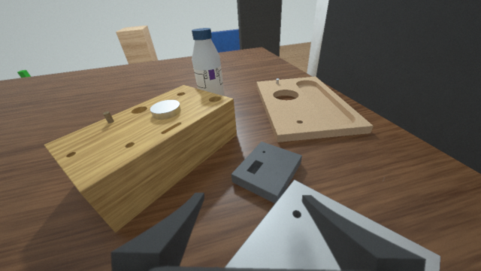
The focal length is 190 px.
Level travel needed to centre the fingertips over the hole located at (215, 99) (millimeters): 164 millimeters
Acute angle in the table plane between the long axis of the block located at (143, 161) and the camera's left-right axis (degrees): 53°
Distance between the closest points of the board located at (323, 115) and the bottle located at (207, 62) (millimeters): 74 millimeters
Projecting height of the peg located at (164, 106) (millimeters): 9 millimeters
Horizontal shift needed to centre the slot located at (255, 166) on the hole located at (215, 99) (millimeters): 102 millimeters
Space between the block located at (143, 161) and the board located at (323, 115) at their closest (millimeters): 58 millimeters
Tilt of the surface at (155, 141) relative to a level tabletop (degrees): 2°
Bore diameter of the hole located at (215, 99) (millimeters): 18 millimeters
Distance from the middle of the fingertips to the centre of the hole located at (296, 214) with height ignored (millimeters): 38 millimeters
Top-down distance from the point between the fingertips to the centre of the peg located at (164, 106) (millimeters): 164 millimeters
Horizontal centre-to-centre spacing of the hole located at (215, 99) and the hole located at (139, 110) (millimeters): 103 millimeters
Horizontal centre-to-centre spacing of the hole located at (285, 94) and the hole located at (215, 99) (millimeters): 163 millimeters
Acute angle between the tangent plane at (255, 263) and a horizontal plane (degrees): 0°
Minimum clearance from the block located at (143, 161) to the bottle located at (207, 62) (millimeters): 21 millimeters
